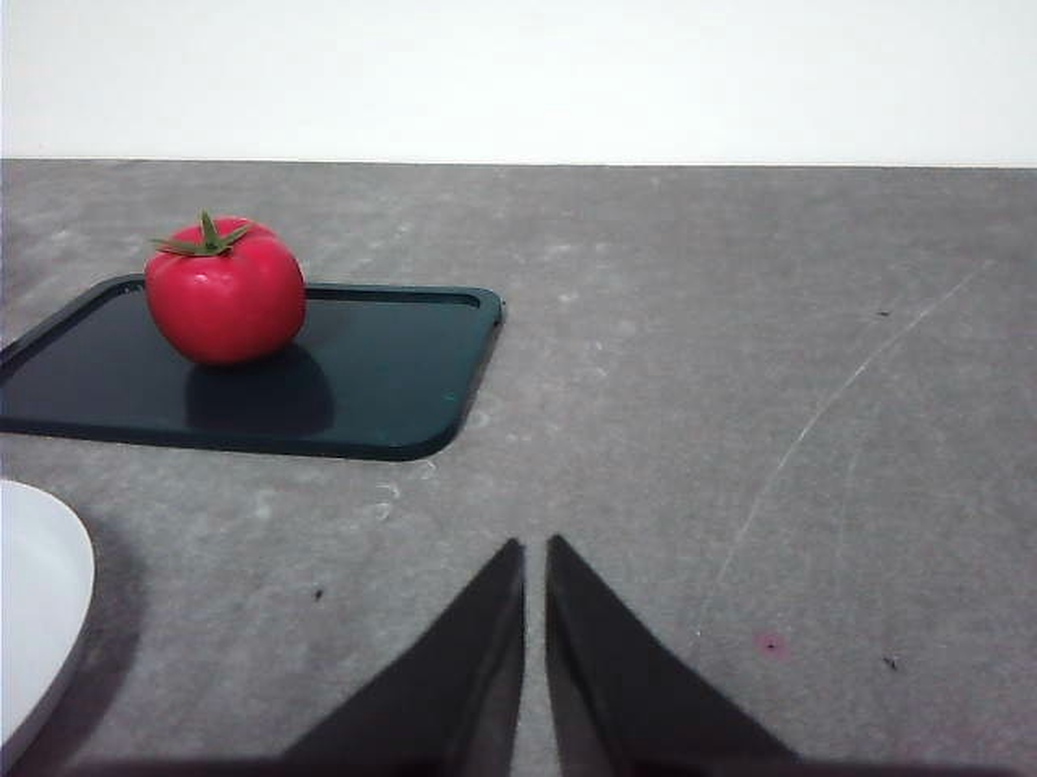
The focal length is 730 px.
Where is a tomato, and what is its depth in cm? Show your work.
Position in the image: (226, 290)
Opposite edges: (161, 332), (288, 249)
Apparent span = sqrt((288 - 161)^2 + (332 - 249)^2) = 152 px
Physical span ≈ 7.5 cm
Depth = focal length * physical span / apparent span = 730 * 7.5 / 152 = 36.0 cm
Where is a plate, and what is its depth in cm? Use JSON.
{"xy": [34, 599], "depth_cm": 26.1}
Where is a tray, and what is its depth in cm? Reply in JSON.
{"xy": [391, 379], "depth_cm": 38.0}
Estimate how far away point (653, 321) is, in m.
0.43
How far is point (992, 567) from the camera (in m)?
0.27
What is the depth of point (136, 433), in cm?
34.5
